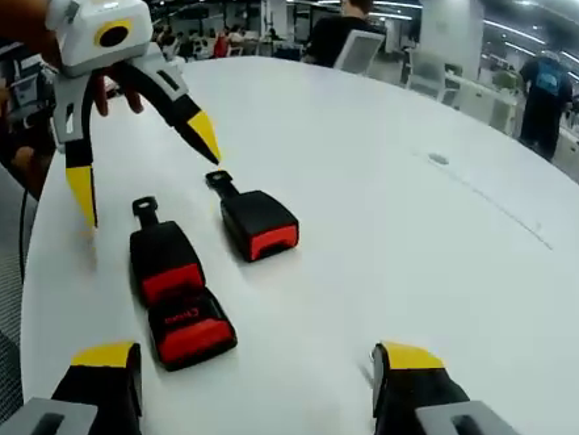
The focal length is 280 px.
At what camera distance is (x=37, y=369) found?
11.6 cm

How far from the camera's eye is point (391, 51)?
401.7cm

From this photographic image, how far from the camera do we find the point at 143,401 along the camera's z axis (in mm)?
126

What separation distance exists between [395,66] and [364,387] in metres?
4.78

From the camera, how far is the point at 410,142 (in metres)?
0.49

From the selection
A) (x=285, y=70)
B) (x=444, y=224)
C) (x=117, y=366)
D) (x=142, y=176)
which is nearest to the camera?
(x=117, y=366)

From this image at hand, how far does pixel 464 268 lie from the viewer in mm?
239

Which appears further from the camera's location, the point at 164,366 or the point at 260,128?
the point at 260,128

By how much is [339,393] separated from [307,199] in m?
0.21

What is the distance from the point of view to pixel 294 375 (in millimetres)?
156

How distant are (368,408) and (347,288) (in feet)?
0.32

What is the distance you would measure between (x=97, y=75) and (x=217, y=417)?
0.28m

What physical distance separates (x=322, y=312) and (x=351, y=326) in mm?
24

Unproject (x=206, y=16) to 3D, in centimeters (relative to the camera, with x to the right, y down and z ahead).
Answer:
(-158.4, -439.5, 468.1)

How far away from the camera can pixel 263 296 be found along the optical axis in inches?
8.02

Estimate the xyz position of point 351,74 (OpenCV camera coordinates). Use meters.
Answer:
(0.314, -0.676, 1.181)

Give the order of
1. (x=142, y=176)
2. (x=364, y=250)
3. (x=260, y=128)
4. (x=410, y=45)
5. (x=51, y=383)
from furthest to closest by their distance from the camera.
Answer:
(x=410, y=45) > (x=260, y=128) > (x=142, y=176) > (x=364, y=250) > (x=51, y=383)

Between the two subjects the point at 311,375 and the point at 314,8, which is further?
the point at 314,8

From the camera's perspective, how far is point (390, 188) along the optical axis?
0.34 metres

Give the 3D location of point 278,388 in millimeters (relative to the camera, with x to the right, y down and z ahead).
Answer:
(-3, 104, 148)

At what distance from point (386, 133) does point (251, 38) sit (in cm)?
481.8

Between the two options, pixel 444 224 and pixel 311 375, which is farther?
pixel 444 224

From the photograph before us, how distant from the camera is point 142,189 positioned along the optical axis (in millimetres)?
309
